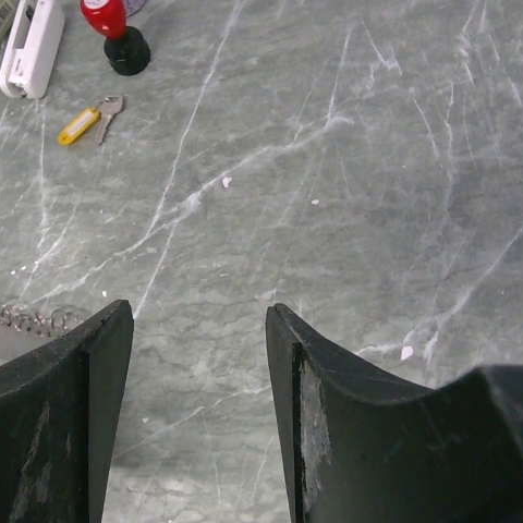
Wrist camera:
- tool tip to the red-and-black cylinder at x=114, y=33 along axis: 30.4 centimetres
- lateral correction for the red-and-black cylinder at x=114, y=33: left
